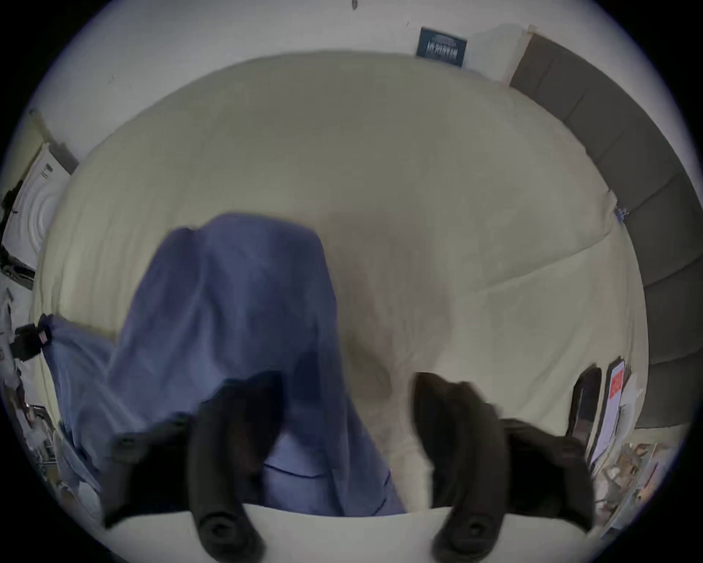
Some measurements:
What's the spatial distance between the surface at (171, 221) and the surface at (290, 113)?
18.3 cm
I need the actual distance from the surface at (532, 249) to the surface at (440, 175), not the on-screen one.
11.3 cm
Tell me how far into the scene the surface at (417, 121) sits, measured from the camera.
19.2 cm
